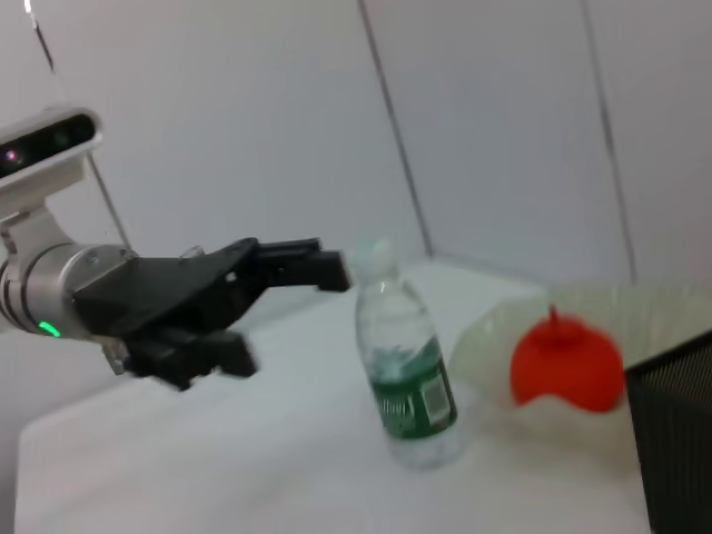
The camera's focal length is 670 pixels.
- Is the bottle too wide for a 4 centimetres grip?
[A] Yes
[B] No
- [A]
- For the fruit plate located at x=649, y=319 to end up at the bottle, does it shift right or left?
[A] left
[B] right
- [A]
